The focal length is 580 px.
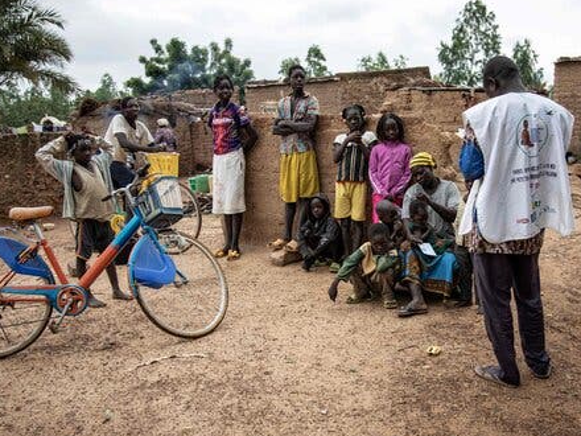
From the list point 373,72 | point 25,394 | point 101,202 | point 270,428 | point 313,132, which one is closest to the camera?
point 270,428

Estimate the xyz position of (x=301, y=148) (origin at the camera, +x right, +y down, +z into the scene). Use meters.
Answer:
(0.12, -0.72, 6.07)

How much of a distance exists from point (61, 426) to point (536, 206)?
2729mm

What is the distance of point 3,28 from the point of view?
40.1 feet

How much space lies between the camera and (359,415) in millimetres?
2936

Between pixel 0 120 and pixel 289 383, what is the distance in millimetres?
12073

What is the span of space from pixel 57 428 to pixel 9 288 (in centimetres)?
132

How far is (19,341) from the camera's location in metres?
4.15

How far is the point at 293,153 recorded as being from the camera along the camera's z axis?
20.0ft

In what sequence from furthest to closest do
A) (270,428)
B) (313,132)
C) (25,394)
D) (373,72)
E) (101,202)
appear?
(373,72) → (313,132) → (101,202) → (25,394) → (270,428)

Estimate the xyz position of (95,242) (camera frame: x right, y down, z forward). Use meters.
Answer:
(-1.62, 0.20, 4.86)

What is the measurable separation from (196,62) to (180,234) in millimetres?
26342

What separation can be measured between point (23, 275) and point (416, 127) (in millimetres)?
3553

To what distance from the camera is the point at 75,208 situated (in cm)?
470

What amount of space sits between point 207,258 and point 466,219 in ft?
6.37

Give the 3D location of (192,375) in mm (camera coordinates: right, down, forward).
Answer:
(-588, 944, 3467)

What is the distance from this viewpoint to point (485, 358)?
351 centimetres

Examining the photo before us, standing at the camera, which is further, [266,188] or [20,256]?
[266,188]

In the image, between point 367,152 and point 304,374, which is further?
point 367,152

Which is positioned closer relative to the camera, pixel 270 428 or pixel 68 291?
pixel 270 428

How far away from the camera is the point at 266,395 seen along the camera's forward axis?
3198mm

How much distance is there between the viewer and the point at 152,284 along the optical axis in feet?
13.1

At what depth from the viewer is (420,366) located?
3.46 metres
